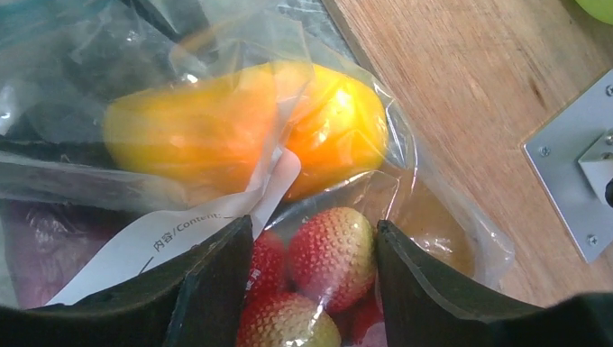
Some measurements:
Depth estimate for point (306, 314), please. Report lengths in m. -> 0.131
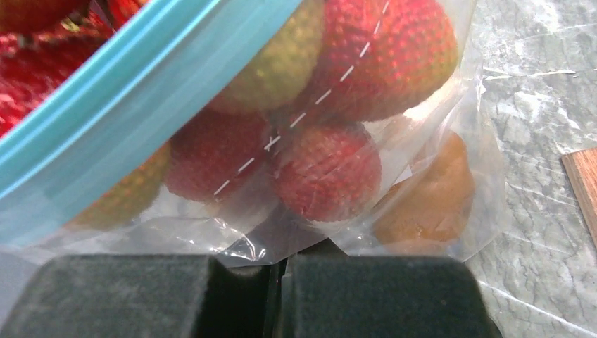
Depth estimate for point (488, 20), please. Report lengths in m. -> 0.247
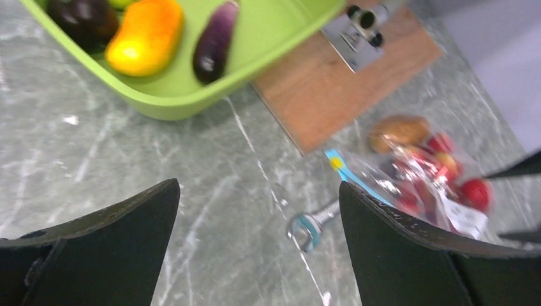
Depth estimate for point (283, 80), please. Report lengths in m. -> 0.402
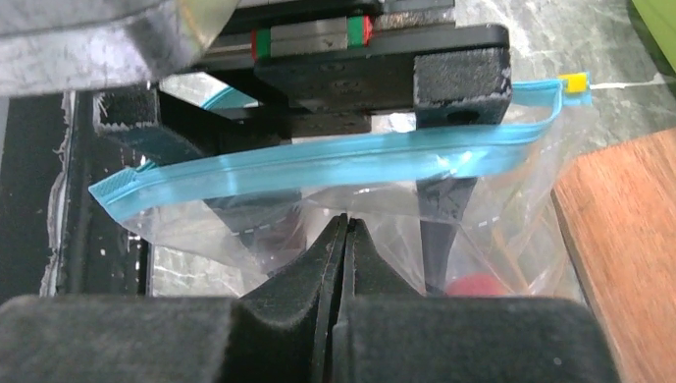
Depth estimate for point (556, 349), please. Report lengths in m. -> 0.031
